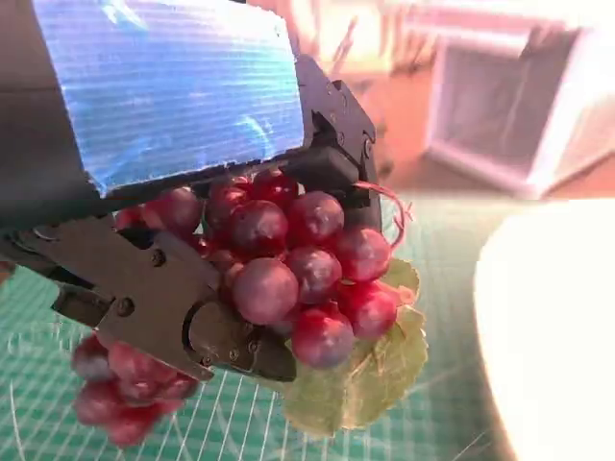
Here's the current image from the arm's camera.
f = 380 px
I need the actual distance from point (474, 234) to point (223, 440), not the on-screen one.
a: 23.2cm
b: 13.2cm
c: 7.5cm
Answer: a: 23.2cm
how far away is point (220, 404) from the camera in this shot
a: 19.1cm
b: 13.7cm
c: 26.8cm
Answer: a: 19.1cm
Check which of point (450, 276) and point (223, 440) is farther from the camera.
a: point (223, 440)
b: point (450, 276)
Answer: b: point (450, 276)
From where this photo was taken, how far away is point (235, 383)?
a: 20.0cm
b: 44.1cm
Answer: a: 20.0cm
